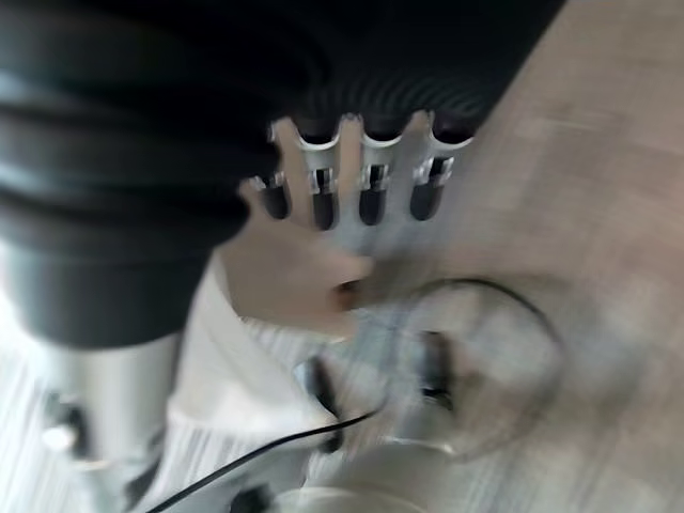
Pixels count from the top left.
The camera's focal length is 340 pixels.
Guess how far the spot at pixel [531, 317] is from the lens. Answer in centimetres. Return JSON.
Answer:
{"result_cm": 51.6}
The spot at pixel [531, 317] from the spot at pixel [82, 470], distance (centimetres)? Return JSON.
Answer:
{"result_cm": 56.3}
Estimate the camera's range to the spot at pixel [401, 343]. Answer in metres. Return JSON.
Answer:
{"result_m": 0.571}
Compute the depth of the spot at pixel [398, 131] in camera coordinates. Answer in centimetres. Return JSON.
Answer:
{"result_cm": 13.0}
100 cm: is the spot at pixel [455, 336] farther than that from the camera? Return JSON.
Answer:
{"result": false}
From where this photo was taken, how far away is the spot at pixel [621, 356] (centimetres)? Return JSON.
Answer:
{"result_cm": 47.6}
